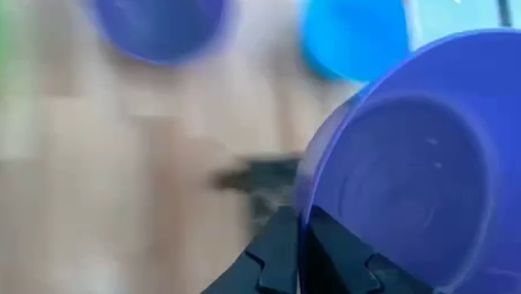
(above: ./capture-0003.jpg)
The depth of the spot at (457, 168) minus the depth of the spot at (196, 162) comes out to -19.5 cm.
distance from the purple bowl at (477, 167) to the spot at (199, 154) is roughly 24.3 cm
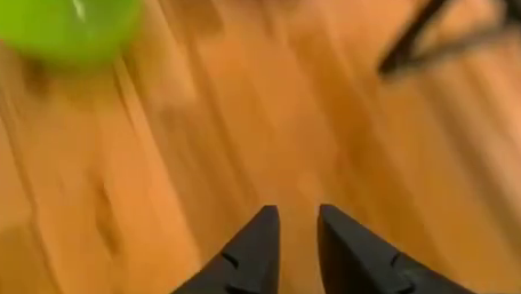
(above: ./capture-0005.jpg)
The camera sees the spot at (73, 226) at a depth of 24.9 cm.
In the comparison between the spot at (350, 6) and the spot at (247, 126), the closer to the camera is the spot at (247, 126).
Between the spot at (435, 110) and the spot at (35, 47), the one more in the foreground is the spot at (35, 47).
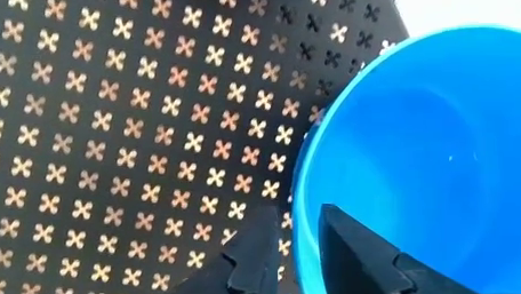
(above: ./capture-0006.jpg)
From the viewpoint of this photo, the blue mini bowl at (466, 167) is 21.4 cm away.
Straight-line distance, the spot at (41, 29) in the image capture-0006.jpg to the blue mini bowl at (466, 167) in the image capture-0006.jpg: 22.9 cm.
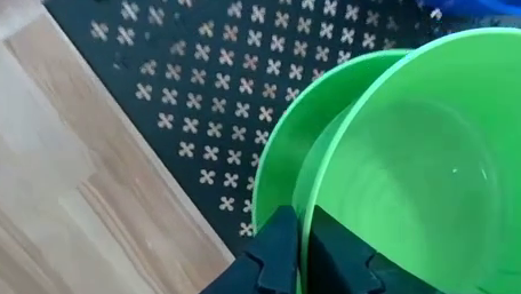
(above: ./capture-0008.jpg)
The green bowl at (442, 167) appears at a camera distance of 13.9 cm.
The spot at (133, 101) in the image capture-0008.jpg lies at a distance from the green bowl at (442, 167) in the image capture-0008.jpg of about 13.4 cm.
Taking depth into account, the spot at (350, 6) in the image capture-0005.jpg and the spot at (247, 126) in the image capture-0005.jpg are 15.5 cm apart.
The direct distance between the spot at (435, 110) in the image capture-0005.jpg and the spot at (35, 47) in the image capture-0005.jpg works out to 30.6 cm.
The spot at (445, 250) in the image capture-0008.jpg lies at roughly 14.2 cm from the camera.
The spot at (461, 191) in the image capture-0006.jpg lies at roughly 21.4 cm from the camera.
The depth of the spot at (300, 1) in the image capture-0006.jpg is 18.0 cm.
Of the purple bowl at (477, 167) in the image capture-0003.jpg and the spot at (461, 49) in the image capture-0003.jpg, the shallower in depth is the spot at (461, 49) in the image capture-0003.jpg.
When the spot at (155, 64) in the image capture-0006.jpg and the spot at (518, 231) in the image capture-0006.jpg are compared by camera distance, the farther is the spot at (518, 231) in the image capture-0006.jpg.
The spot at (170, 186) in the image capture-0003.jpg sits 33.2 cm from the camera.
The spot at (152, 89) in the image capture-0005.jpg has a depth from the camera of 28.9 cm.
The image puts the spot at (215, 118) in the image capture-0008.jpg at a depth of 17.6 cm.
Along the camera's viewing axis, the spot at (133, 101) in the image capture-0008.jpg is 17.0 cm out.
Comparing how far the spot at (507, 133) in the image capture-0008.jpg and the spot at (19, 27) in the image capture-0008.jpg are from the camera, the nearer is the spot at (507, 133) in the image capture-0008.jpg.
